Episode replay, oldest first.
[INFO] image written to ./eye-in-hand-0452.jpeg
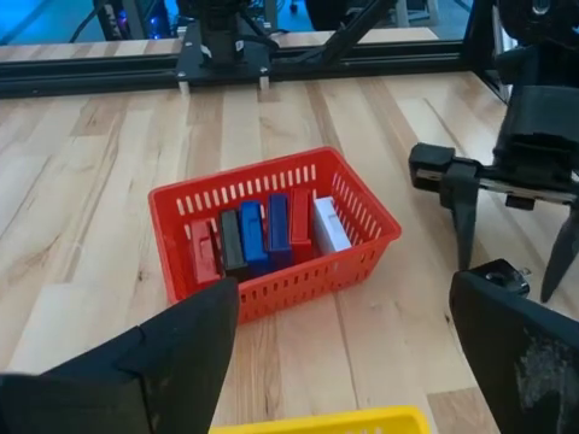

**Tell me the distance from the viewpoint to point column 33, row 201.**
I'd estimate 15.1 inches.

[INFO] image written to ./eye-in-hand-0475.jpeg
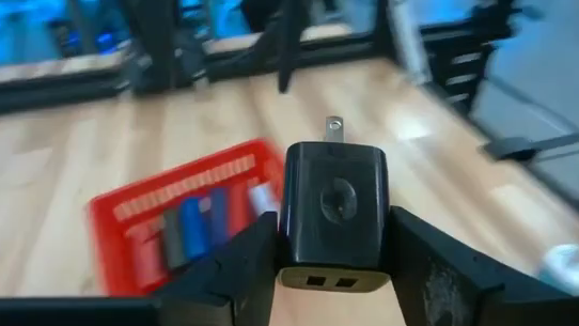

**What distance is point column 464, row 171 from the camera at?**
It's about 14.0 inches away.

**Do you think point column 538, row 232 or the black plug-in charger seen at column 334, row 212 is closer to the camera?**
It's the black plug-in charger seen at column 334, row 212.

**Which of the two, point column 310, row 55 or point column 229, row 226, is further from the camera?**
I think point column 310, row 55.

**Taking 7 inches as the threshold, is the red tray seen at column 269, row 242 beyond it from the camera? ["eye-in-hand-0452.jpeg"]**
yes

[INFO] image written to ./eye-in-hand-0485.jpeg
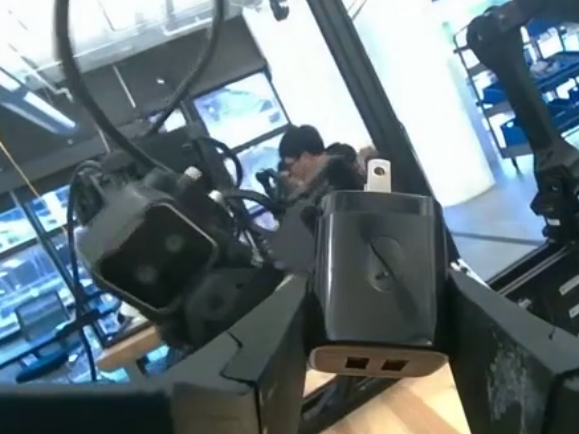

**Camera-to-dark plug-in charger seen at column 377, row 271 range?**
Approximately 3.7 inches.

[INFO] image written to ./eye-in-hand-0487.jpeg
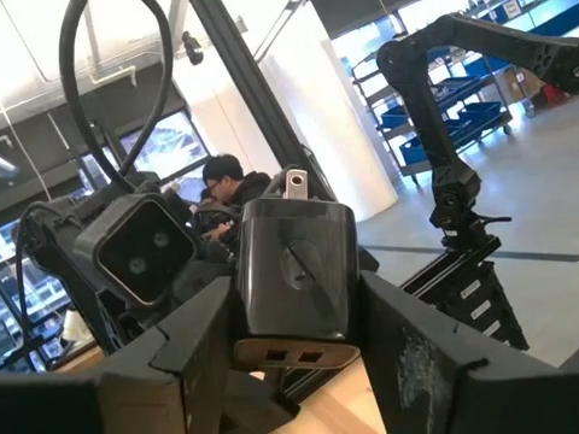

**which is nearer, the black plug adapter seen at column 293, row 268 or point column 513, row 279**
The black plug adapter seen at column 293, row 268 is nearer the lens.

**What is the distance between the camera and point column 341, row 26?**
I'd say 179.2 inches.

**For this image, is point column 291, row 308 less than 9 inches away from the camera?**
yes

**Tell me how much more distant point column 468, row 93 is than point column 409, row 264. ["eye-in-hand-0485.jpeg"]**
Just about 165.9 inches.

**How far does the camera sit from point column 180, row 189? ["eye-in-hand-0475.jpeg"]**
Roughly 11.7 inches from the viewpoint.

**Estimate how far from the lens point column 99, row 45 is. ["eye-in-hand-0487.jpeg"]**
It's roughly 148.8 inches from the lens.

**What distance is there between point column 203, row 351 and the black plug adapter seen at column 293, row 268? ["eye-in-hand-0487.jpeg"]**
About 1.4 inches apart.

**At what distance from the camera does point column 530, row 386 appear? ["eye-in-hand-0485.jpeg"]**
I'd say 2.3 inches.

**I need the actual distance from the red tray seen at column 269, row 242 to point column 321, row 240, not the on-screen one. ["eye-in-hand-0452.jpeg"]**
Best guess: 1.7 inches.

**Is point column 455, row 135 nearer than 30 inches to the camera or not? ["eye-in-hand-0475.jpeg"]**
yes

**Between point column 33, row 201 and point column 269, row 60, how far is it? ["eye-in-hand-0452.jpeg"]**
Close to 13.5 inches.

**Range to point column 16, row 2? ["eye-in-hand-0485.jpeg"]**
I'd say 136.9 inches.

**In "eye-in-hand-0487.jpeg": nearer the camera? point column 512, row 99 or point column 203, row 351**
Point column 203, row 351, it seems.

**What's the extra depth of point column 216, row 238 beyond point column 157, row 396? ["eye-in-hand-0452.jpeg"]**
Point column 216, row 238 sits 9.1 inches further back.

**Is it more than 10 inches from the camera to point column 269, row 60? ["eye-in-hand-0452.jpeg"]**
yes

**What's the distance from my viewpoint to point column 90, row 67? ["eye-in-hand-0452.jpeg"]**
I'd say 22.4 inches.

